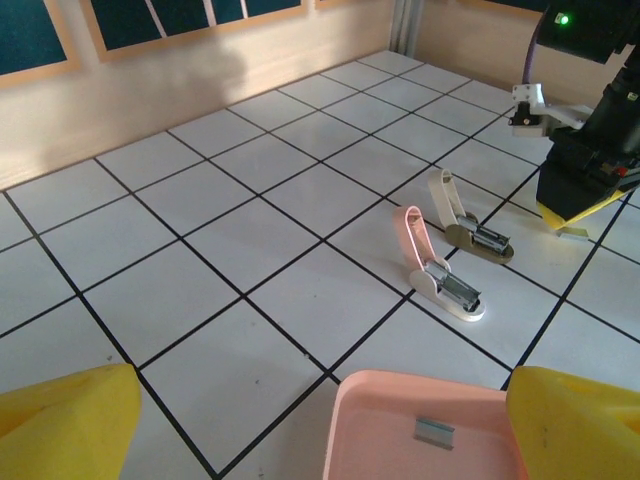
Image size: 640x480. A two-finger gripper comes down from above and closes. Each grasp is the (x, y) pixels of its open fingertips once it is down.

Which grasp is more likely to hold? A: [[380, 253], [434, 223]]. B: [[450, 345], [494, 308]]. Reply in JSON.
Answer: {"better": "A", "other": "slips"}

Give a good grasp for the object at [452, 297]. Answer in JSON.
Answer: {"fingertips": [[392, 264], [443, 227]]}

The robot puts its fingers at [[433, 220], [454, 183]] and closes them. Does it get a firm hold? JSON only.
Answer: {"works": true}

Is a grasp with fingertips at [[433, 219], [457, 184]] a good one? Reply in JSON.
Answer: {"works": true}

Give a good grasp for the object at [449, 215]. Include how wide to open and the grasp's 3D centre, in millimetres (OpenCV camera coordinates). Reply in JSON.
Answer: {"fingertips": [[413, 192], [490, 220]], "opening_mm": 75, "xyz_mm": [126, -34, 376]}

